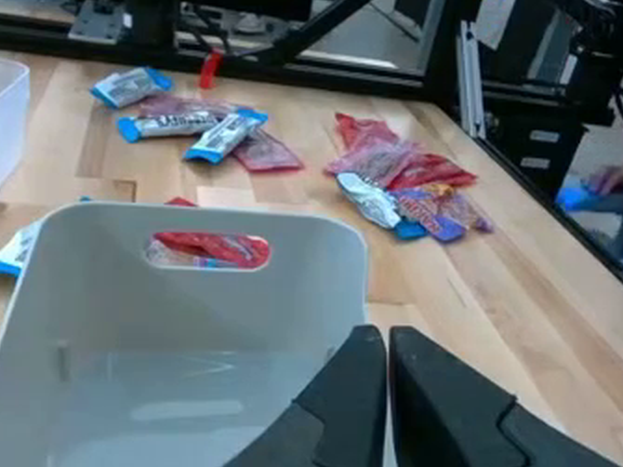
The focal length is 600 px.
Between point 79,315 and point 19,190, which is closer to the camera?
point 79,315

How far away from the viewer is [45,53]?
657 millimetres

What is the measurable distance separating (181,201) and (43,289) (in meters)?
0.207

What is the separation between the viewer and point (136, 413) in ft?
0.879

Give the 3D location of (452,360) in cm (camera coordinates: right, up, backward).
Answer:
(2.1, -1.9, -8.9)

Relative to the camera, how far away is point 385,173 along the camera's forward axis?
1.753 feet

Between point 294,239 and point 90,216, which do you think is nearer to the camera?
point 90,216

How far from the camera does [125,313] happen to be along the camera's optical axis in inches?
11.10

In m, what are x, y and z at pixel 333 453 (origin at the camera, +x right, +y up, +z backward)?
(0.002, -0.023, -0.062)

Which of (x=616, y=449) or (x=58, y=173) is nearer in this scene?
(x=616, y=449)

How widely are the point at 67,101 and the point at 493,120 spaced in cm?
52.6

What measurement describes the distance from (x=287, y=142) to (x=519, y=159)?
1.349ft

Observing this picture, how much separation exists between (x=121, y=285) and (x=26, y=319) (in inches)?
2.52

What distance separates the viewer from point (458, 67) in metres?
0.729

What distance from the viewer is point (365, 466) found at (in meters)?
0.060

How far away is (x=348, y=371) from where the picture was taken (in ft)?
0.278

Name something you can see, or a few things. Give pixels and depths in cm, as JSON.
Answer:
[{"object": "grey bin", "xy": [179, 352], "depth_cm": 29.9}]

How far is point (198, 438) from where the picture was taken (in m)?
0.263
